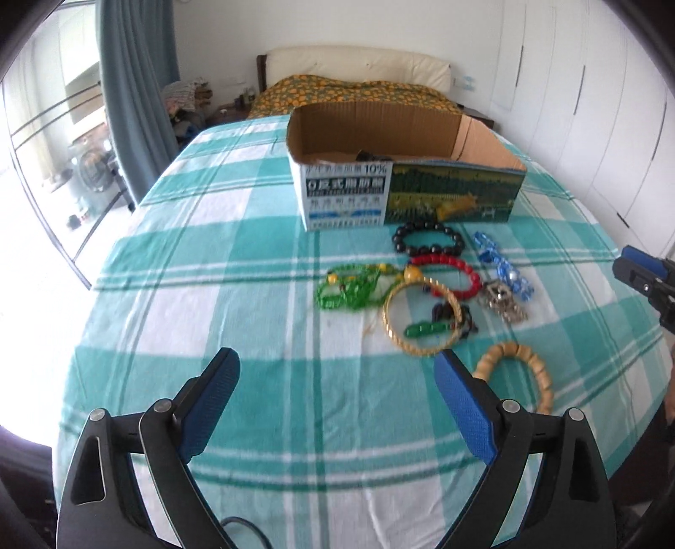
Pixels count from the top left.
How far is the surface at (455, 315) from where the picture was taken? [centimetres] 19.9 centimetres.
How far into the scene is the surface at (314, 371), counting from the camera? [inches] 7.1 inches.
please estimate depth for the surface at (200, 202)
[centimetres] 32.5 centimetres.
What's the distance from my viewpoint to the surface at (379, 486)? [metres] 0.127 metres.
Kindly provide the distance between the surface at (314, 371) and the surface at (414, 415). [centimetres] 7.9 centimetres.
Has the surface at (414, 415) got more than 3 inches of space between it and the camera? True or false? True.
